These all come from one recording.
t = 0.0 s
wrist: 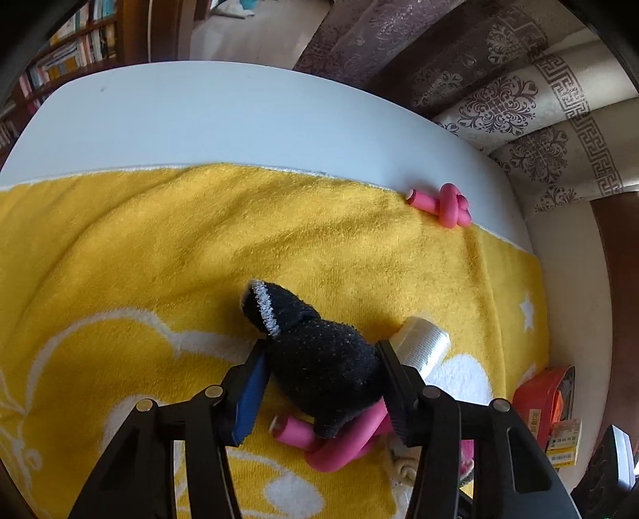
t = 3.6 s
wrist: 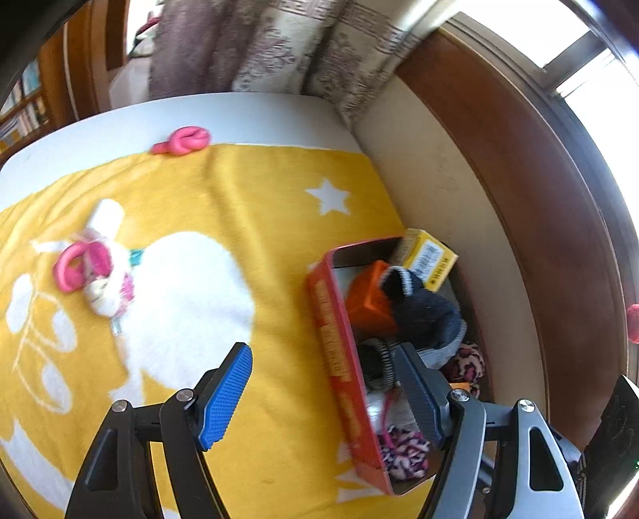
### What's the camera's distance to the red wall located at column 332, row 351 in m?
0.229 meters

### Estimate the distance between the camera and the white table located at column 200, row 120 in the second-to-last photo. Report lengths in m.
0.154 meters

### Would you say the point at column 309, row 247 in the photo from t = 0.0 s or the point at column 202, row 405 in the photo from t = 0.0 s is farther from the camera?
The point at column 309, row 247 in the photo from t = 0.0 s

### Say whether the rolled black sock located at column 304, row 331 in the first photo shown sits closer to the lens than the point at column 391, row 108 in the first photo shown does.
Yes

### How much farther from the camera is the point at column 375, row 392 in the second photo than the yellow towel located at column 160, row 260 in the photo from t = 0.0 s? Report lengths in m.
0.092 meters

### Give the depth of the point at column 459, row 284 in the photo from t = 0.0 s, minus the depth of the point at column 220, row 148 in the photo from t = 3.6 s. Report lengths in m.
-0.073 meters

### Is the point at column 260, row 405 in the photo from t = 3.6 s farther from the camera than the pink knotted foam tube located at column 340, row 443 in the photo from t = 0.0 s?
Yes

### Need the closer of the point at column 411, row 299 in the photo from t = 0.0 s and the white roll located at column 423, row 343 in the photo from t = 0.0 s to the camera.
The white roll located at column 423, row 343 in the photo from t = 0.0 s

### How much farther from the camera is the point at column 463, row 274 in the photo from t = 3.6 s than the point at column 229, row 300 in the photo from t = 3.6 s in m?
0.058 meters

